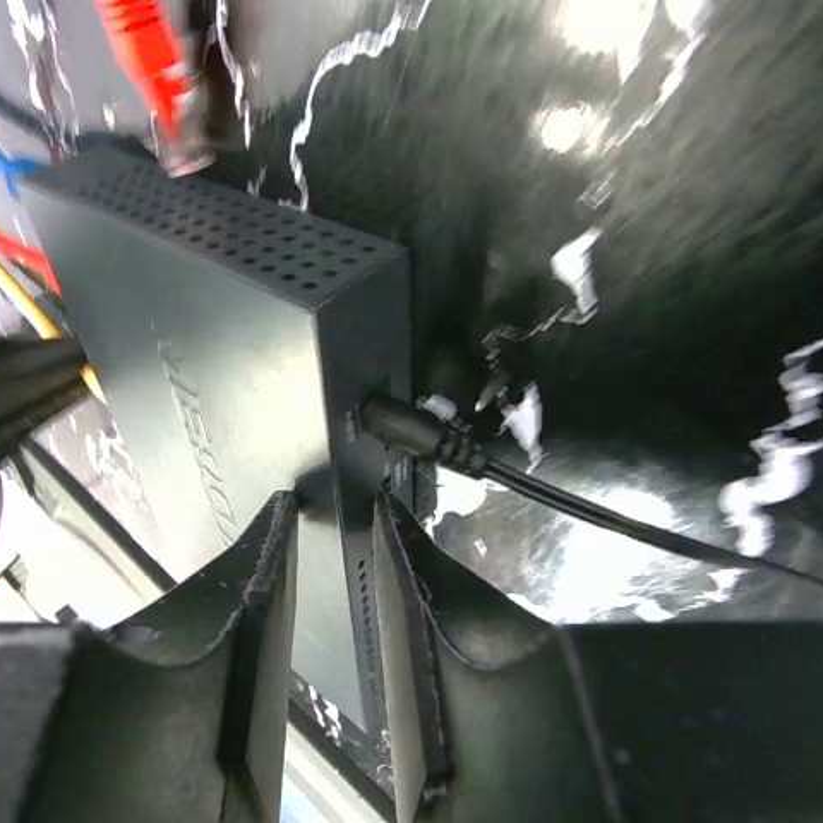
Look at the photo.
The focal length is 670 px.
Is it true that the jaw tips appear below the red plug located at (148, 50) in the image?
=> Yes.
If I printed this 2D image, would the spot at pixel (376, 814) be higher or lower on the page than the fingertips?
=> In the 2D image, the spot at pixel (376, 814) appears lower than the fingertips.
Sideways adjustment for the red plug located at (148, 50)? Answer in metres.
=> Roughly 0.033 m left for the red plug located at (148, 50).
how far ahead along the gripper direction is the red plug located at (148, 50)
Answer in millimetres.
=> Close to 45 mm.
